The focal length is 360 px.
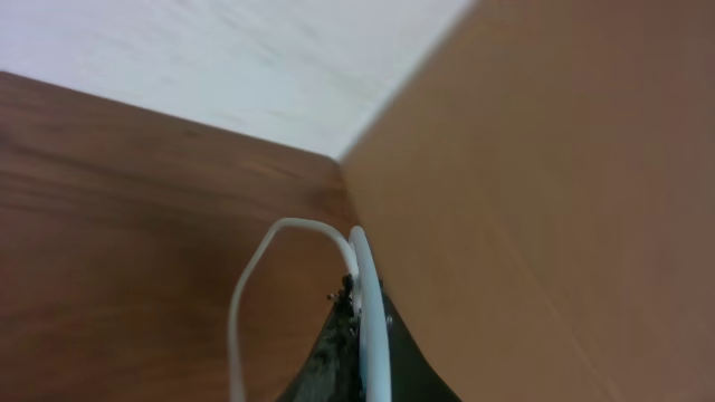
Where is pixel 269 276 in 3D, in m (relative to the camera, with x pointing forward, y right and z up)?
(0.369, -0.086, -0.078)

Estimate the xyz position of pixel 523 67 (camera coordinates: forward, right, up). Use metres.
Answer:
(0.376, 0.177, 0.138)

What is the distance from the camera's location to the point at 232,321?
0.315 m

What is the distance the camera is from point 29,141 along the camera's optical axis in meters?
0.305

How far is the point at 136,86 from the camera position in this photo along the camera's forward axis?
0.367m

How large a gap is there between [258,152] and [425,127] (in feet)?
0.725

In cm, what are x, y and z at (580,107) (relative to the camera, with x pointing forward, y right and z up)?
(33.2, 20.9, 8.5)

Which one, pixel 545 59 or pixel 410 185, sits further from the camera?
pixel 410 185

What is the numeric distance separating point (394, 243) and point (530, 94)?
23.6cm

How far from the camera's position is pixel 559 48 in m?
0.351

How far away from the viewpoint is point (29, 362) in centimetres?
22.0

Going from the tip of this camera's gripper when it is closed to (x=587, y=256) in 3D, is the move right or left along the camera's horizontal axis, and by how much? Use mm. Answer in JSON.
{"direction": "right", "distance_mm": 204}

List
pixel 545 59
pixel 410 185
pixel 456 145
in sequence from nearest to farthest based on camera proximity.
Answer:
pixel 545 59 < pixel 456 145 < pixel 410 185

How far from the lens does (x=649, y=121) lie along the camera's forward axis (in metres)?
0.292

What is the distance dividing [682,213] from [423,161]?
0.254 meters

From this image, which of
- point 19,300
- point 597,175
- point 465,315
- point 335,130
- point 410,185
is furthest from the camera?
point 335,130

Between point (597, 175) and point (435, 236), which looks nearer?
point (597, 175)

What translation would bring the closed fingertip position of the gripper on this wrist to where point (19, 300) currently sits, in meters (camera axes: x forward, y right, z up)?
(0.140, -0.218, -0.032)

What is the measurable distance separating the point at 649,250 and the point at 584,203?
0.059m

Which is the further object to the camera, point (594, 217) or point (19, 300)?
point (594, 217)

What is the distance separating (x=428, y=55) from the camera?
464 mm

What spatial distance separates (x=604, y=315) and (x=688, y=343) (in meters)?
0.052

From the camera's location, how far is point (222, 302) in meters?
0.321

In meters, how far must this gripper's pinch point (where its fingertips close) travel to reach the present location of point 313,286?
0.310

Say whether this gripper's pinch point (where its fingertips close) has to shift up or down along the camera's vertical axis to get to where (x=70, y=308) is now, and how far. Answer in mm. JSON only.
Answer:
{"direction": "down", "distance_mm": 41}

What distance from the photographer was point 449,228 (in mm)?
422

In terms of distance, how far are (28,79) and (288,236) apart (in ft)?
0.954
